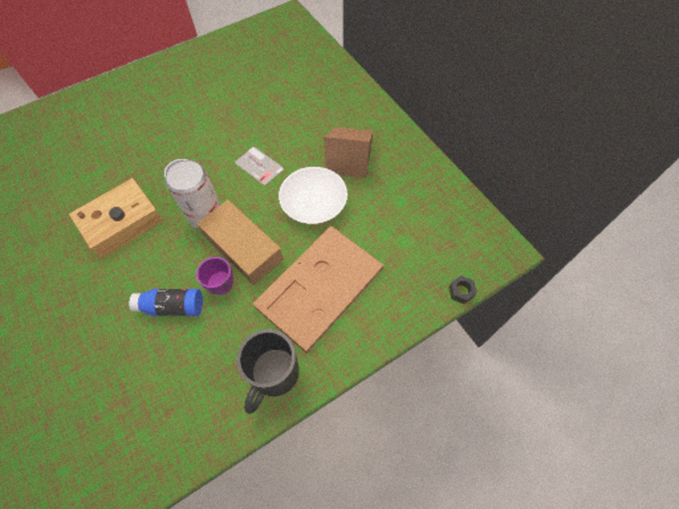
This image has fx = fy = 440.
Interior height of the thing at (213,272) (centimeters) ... 4.3
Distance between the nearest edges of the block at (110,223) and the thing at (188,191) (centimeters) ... 4.4
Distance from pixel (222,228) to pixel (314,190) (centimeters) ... 19.3
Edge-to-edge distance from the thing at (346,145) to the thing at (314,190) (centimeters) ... 1.2
